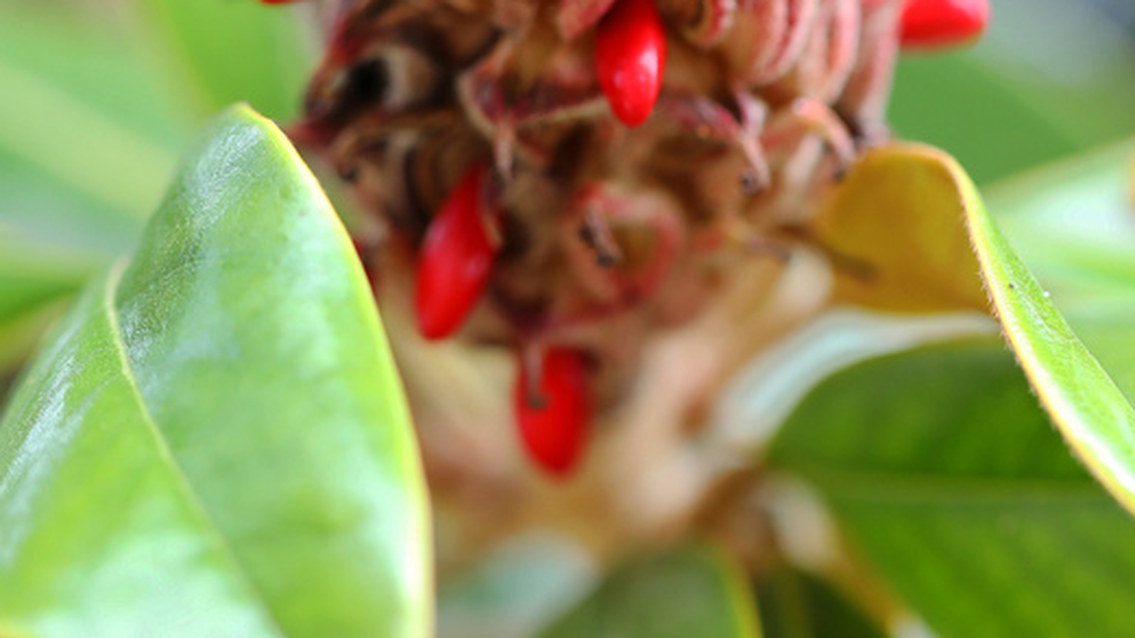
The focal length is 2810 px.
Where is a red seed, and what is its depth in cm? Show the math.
Pixel: (454, 260)
Opposite edges: (436, 336), (476, 166)
Apparent size = sqrt((476 - 436)**2 + (336 - 166)**2) = 175 px
True size ~ 1.3 cm
Distance from the camera = focal length * true size / apparent size = 2810 * 1.3 / 175 = 20.9 cm
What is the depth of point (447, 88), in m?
0.210
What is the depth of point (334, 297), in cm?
16.8
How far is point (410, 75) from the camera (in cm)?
20.9
